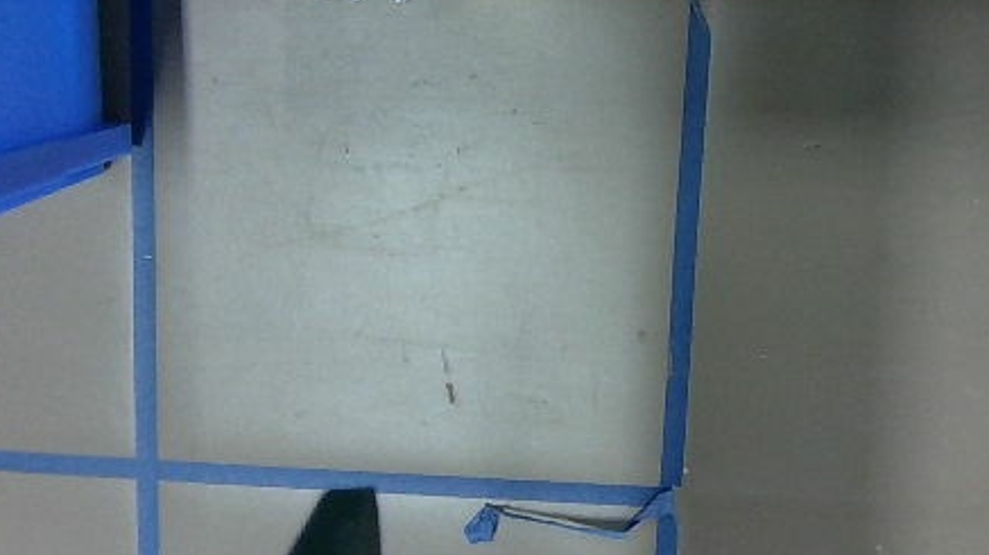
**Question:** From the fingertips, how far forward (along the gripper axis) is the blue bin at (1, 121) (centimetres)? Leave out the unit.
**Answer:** 22.1

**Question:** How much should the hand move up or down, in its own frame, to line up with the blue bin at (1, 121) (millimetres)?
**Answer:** up 36

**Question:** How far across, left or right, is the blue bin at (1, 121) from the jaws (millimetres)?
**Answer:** left 240

